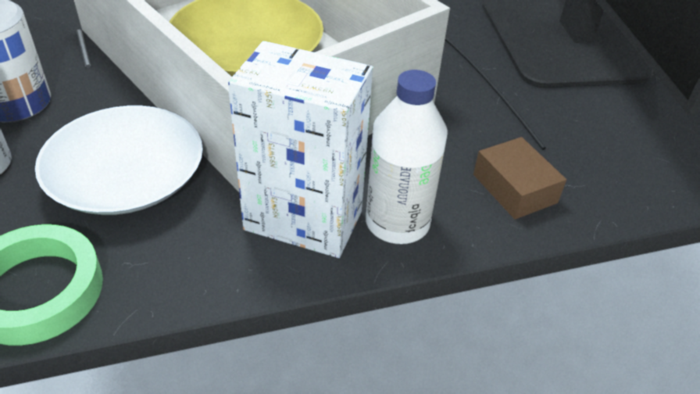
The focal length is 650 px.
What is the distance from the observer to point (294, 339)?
127.6cm

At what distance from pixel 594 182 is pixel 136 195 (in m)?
0.46

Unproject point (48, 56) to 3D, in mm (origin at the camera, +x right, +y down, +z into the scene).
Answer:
(-366, -170, 792)

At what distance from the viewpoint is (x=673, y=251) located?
1483mm

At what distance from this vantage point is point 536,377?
48.81 inches

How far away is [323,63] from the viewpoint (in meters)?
0.51

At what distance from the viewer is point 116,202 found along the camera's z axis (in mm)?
618

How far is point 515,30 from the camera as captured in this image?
34.01 inches

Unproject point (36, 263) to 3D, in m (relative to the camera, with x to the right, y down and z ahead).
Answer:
(-0.272, 0.057, 0.568)

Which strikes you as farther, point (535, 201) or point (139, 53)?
point (139, 53)

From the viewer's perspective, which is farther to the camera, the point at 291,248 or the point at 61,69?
the point at 61,69

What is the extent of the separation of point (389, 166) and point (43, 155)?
0.33 metres

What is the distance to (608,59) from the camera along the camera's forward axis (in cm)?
82.2

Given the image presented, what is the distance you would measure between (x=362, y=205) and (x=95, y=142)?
280mm

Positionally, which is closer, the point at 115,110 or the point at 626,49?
the point at 115,110

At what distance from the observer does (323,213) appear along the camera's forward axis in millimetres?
551

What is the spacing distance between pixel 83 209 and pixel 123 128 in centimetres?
13.4
